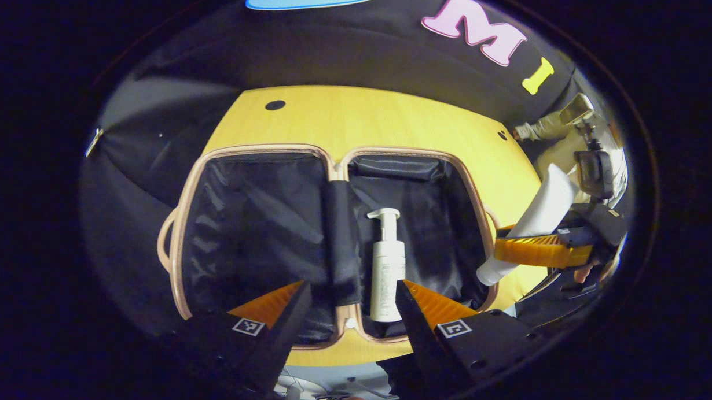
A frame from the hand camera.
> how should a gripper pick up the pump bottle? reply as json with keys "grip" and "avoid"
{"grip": "around the body, from both sides", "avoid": "pressing down on the pump head"}
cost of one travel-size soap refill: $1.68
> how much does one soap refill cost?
$1.68
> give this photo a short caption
robot gripper packing a case on a table
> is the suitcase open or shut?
open
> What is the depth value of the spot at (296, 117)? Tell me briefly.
Roughly 15.5 inches.
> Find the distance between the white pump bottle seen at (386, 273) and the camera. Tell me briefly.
Maybe 8.5 inches.
